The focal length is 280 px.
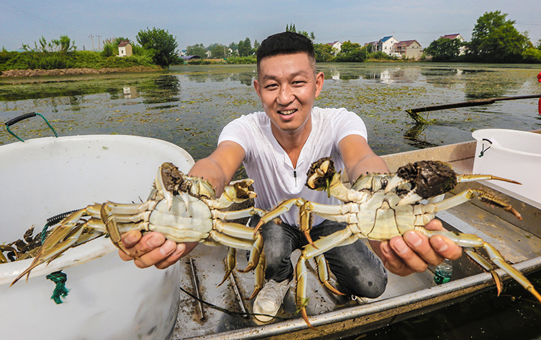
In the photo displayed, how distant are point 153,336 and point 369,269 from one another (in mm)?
2027

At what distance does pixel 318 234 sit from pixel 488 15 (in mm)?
99911

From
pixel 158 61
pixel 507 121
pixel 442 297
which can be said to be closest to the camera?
pixel 442 297

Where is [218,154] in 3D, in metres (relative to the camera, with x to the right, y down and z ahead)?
(-0.50, -0.15, 2.72)

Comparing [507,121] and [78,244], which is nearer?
[78,244]

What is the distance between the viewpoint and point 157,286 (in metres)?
2.10

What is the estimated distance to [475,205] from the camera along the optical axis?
5.06 m

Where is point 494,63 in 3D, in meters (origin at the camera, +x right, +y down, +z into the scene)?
(49.37, -23.38, 61.75)

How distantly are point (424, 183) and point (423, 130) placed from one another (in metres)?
12.3

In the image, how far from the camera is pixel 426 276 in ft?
12.3

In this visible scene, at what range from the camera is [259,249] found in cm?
216

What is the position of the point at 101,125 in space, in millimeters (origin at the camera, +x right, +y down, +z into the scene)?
(-7415, -1954, 12273)

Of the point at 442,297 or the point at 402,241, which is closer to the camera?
the point at 402,241

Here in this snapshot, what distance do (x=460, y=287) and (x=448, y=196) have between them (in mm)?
3340

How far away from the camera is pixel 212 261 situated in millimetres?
3953

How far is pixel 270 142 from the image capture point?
10.5 feet

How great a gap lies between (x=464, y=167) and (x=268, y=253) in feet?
17.6

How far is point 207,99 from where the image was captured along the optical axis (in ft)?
60.2

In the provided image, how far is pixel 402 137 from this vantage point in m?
11.2

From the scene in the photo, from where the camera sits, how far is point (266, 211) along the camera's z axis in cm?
208

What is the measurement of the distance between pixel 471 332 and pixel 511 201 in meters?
1.98

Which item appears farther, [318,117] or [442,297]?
[318,117]

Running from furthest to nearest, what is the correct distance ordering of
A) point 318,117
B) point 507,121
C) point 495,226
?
point 507,121 → point 495,226 → point 318,117
